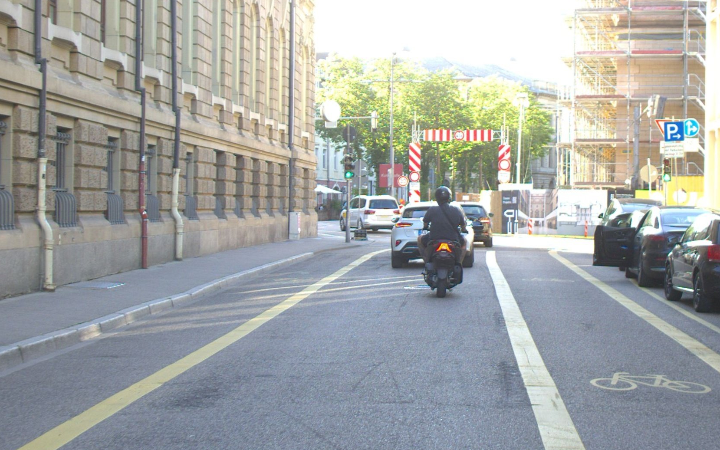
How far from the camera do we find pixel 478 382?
12281 millimetres

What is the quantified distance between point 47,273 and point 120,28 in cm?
777

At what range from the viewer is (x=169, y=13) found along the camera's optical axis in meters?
32.2

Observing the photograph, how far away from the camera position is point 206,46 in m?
36.5

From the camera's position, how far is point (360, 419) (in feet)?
33.4

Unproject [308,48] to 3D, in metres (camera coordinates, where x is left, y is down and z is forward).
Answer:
(1.89, -6.46, 54.77)

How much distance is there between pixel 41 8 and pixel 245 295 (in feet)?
18.0

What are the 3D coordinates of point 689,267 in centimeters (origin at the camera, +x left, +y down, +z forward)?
(-506, 65, 2293)

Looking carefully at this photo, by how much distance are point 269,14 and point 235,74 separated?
6.79 metres

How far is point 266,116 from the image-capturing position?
150ft

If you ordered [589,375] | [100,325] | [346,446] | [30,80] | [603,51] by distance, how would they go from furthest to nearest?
[603,51] → [30,80] → [100,325] → [589,375] → [346,446]

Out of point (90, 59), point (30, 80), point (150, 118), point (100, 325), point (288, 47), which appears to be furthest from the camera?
point (288, 47)

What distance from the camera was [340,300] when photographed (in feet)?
73.2

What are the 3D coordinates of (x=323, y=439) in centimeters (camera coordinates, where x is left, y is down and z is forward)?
(23, 134, 939)

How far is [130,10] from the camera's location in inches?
1127

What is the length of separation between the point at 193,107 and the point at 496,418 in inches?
1015

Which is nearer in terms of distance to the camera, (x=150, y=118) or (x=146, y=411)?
(x=146, y=411)

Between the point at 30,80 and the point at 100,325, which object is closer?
the point at 100,325

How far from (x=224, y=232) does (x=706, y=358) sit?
24251 millimetres

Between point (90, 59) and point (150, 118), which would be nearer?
point (90, 59)

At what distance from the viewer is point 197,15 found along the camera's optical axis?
36426 millimetres

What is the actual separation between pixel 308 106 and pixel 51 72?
108ft

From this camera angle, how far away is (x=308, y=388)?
11.9 metres
